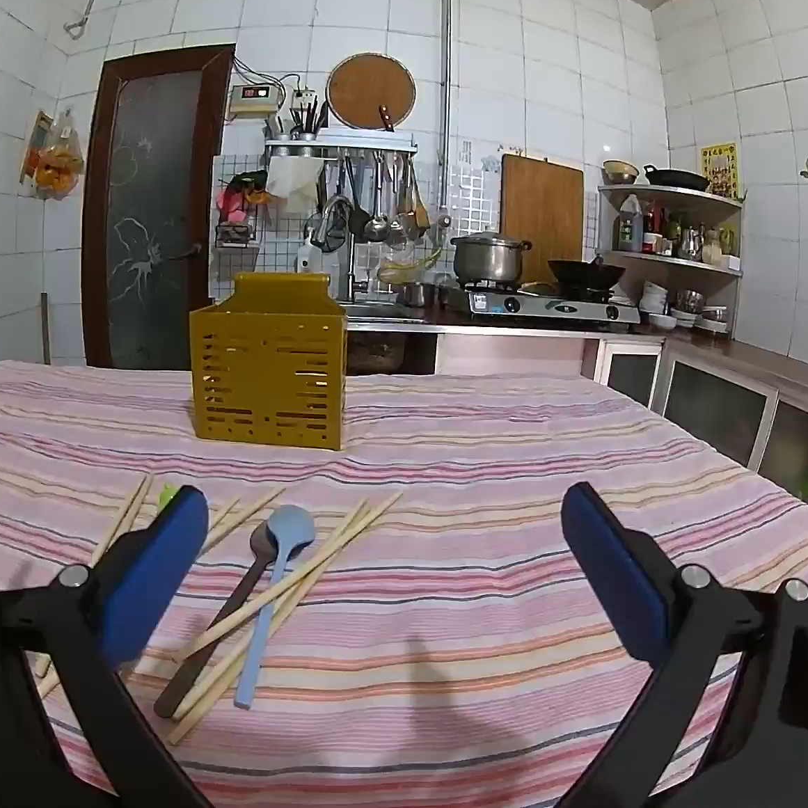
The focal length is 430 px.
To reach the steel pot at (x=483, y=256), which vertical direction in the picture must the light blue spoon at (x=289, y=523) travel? up
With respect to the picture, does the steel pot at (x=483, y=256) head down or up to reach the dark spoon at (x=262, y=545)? down
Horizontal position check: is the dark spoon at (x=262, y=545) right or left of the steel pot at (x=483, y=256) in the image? left
